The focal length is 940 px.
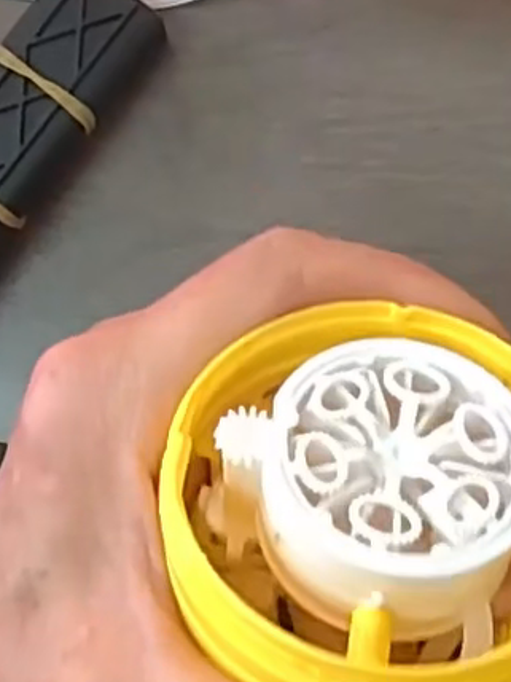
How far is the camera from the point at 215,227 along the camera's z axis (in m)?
0.263

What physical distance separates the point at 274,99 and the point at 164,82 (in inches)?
1.22

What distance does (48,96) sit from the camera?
0.240 metres

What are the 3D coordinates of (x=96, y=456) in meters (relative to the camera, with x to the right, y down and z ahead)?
(-0.023, 0.017, 0.138)

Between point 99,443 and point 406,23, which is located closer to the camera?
point 99,443

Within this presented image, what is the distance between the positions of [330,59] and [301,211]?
0.139ft

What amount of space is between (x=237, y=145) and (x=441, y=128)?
55 millimetres

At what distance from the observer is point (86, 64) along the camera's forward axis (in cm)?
24.3

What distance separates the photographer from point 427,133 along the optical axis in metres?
0.260

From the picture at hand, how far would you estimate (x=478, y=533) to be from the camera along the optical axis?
0.388 feet

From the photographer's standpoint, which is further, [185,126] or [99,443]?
[185,126]

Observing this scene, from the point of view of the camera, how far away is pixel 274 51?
0.263 meters

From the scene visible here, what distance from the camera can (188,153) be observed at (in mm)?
261

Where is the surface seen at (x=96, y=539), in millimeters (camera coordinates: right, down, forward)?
(-24, 29, 138)

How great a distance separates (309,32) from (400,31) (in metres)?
0.025

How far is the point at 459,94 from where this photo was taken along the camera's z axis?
0.260 m

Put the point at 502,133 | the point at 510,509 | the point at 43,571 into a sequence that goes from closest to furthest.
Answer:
the point at 510,509
the point at 43,571
the point at 502,133

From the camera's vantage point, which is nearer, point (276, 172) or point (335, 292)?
point (335, 292)

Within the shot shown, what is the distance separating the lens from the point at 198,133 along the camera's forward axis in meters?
0.261

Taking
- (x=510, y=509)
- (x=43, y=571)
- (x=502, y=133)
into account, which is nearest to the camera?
(x=510, y=509)

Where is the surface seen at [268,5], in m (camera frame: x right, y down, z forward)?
(0.003, -0.093, 0.262)

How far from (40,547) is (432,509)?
59mm

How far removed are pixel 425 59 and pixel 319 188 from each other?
45 millimetres
